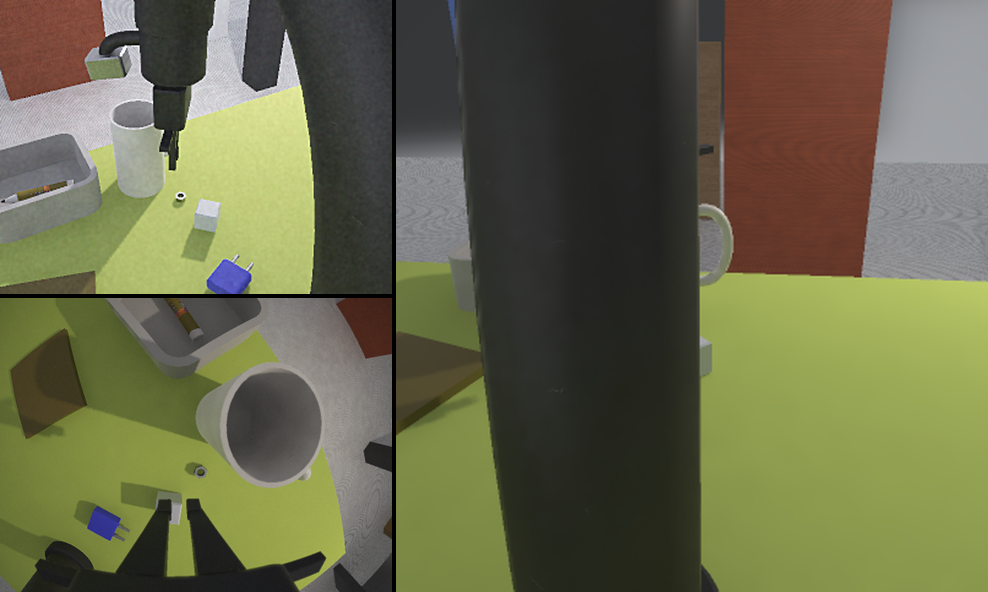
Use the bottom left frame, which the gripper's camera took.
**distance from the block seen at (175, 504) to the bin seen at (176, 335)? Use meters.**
0.180

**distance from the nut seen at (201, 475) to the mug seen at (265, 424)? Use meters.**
0.088

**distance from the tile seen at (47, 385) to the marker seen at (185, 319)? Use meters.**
0.179

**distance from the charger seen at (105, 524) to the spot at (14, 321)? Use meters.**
0.347

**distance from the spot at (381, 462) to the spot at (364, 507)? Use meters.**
0.624

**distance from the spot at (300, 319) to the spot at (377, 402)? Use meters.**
1.017

